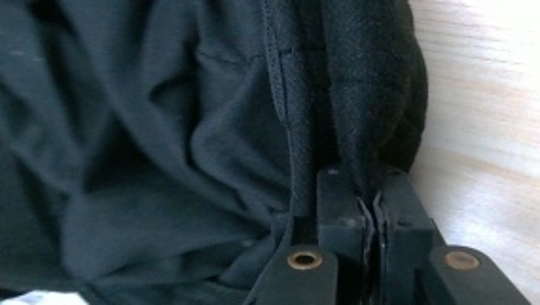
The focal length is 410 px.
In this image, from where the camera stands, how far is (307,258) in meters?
0.072

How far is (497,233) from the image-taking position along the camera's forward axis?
13.1cm

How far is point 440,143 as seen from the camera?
0.457ft

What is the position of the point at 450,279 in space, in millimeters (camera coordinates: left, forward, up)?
(-29, 62, -20)

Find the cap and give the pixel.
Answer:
(338,84)

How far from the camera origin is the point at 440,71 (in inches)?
5.34

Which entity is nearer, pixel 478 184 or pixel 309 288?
pixel 309 288

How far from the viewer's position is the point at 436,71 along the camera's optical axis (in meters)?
0.136

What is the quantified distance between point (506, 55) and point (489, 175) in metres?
0.039

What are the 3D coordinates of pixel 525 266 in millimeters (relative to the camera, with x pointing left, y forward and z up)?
(-86, 127, -38)

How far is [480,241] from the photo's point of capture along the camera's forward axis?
135mm

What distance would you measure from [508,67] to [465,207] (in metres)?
0.049

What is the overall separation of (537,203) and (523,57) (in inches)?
1.84

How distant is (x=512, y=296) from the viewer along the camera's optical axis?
57 mm

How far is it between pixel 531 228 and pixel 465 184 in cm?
2.5

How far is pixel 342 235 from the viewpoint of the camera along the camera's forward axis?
7.5 centimetres
